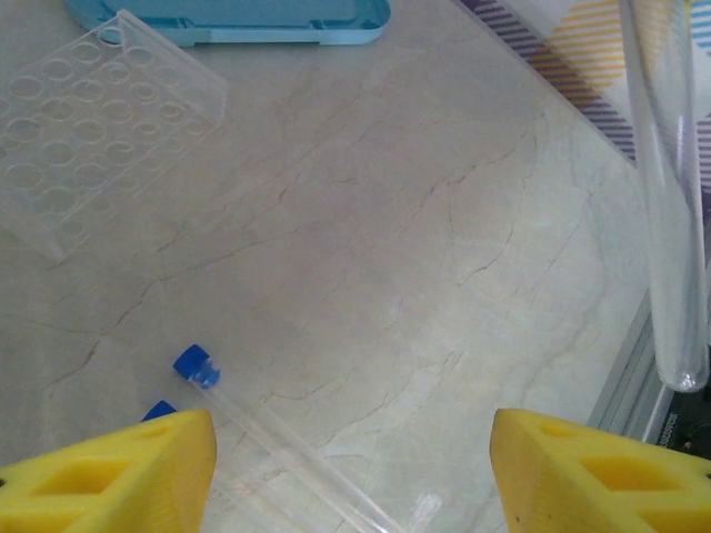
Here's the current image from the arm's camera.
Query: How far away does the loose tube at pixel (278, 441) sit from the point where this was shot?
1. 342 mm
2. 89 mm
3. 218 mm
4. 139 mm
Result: 3. 218 mm
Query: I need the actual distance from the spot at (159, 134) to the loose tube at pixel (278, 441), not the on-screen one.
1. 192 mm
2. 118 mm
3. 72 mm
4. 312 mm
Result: 1. 192 mm
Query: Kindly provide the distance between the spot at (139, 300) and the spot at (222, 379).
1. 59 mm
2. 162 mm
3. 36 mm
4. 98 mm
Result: 1. 59 mm
